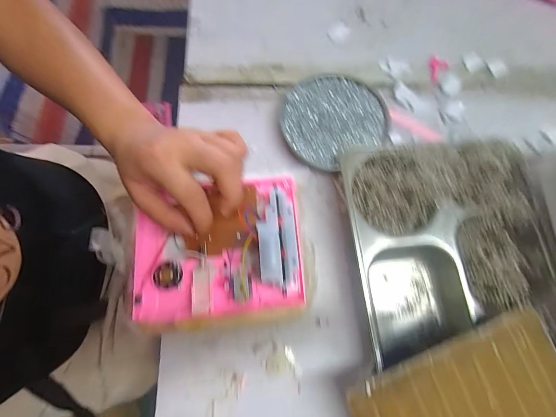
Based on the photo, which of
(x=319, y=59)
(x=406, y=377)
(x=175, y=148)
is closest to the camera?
(x=175, y=148)

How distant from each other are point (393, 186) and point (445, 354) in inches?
6.47

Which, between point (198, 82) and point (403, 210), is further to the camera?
point (198, 82)

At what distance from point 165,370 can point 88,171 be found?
312 millimetres

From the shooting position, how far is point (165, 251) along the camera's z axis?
0.278m

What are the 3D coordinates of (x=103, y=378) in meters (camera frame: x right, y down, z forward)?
(-0.214, 0.208, 0.330)

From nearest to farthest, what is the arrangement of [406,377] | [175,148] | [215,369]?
1. [175,148]
2. [406,377]
3. [215,369]

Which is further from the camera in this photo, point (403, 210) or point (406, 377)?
point (403, 210)

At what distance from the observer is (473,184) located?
0.299 meters

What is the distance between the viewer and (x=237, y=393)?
0.897 feet

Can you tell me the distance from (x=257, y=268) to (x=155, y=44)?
134.4cm

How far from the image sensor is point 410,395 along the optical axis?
0.761 feet

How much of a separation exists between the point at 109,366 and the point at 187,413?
13.4cm

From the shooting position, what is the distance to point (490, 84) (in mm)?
388

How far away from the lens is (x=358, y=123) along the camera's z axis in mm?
341

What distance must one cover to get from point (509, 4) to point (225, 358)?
65.5cm

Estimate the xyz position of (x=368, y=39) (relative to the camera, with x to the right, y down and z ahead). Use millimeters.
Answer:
(133, -249, 396)

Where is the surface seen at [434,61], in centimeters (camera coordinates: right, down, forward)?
(22.2, -20.9, 38.3)

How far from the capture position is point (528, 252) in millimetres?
285

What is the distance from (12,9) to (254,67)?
24.3 centimetres

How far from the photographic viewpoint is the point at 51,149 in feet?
1.369

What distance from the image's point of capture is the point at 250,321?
26.1 cm

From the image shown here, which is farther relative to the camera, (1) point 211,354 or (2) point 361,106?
(2) point 361,106
